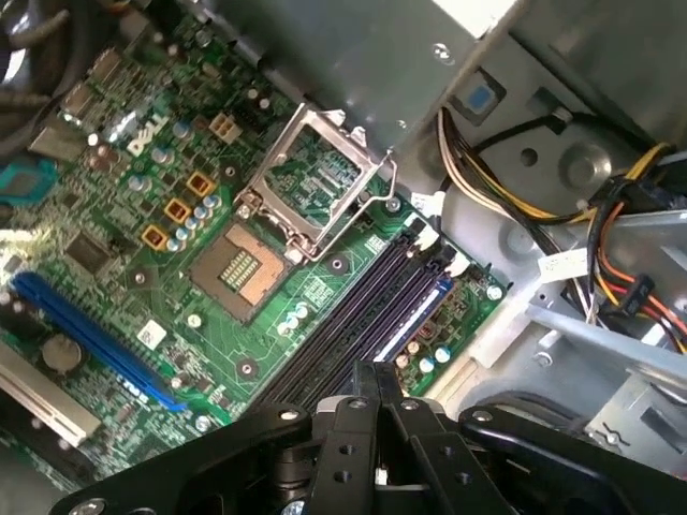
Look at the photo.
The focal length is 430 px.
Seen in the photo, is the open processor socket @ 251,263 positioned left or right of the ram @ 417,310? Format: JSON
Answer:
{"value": "left"}
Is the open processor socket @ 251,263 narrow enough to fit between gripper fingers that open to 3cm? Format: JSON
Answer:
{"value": false}
